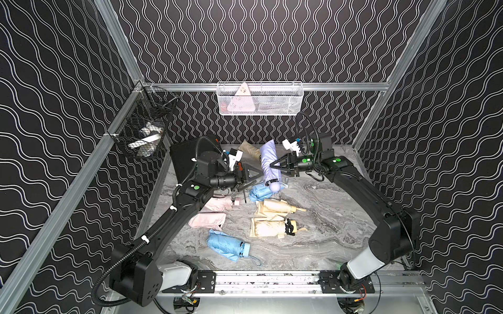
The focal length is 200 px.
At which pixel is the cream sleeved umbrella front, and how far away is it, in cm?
(270, 207), 91.9 cm
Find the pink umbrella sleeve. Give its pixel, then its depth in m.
(212, 220), 0.874 m
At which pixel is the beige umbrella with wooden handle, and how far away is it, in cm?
(261, 227), 85.8 cm
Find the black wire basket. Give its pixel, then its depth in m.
(139, 131), 0.857 m
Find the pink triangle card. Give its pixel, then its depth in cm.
(242, 101), 88.3 cm
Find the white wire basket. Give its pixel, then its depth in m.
(279, 102), 0.970 m
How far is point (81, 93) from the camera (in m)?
0.615
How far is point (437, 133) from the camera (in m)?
1.098
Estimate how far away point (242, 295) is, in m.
0.743
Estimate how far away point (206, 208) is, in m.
0.932
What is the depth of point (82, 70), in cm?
62.7
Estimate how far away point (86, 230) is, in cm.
64.3
